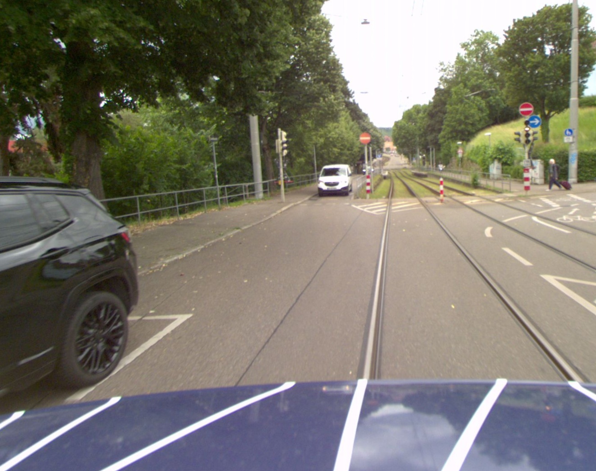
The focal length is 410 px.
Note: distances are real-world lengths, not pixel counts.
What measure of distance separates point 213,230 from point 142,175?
369 centimetres

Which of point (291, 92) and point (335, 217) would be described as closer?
point (335, 217)

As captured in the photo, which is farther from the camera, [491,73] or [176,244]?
[491,73]

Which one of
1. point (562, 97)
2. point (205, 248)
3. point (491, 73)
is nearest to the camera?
point (205, 248)

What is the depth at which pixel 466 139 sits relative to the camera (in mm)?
58291

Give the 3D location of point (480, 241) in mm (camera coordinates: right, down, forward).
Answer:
(4011, 149, 8633)

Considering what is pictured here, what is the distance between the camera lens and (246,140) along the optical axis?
27.2 metres

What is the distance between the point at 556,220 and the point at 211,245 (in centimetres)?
930

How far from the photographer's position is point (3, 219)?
10.4 feet

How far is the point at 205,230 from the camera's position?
488 inches

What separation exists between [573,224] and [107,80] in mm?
11712

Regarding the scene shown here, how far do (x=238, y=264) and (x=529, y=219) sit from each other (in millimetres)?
8501

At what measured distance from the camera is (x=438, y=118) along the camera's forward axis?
66220 millimetres

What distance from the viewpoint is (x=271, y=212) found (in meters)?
16.5

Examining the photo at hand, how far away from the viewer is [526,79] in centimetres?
3214

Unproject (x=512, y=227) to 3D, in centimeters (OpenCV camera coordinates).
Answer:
(567, -18, 1021)

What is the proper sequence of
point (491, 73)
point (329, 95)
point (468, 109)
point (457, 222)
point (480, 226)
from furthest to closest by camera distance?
1. point (491, 73)
2. point (468, 109)
3. point (329, 95)
4. point (457, 222)
5. point (480, 226)

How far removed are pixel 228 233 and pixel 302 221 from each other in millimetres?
3064

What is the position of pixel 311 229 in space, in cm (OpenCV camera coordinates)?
(45, -21, 1215)

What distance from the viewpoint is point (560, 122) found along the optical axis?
40.9 meters

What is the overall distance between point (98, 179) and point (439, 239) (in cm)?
824

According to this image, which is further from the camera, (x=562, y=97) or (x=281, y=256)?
(x=562, y=97)

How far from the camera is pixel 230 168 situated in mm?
25801
